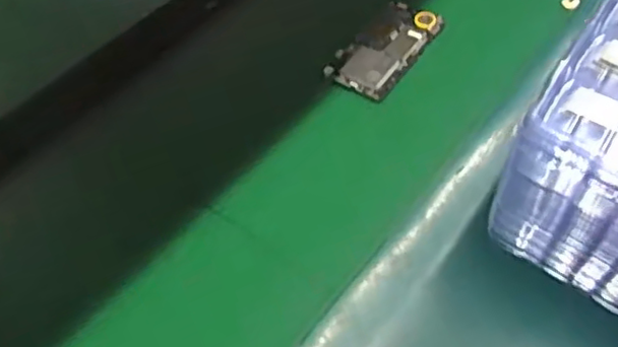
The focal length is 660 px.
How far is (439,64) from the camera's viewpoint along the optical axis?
0.61 m

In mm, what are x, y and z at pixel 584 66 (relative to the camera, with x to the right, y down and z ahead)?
(174, -67, 392)

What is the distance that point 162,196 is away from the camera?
65.5 cm

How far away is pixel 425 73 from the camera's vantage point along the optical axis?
24.06 inches

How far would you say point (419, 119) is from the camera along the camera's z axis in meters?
0.61

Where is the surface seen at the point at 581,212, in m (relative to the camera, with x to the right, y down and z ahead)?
(0.168, 0.025, 0.387)

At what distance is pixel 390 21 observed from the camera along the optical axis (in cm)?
63.3

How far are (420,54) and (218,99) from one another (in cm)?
20.5

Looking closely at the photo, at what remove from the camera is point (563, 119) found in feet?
1.22

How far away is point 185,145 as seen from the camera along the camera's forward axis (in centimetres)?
66.2

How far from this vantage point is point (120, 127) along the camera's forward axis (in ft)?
2.12

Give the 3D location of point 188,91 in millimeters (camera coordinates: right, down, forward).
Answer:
(-110, -79, 665)

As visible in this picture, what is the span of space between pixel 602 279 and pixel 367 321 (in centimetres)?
16.2

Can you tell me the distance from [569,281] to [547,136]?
14.4cm

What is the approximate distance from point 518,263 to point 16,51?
58.9cm

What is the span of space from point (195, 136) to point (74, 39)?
0.23 meters

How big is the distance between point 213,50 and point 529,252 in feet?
1.23

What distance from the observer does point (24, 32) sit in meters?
0.79
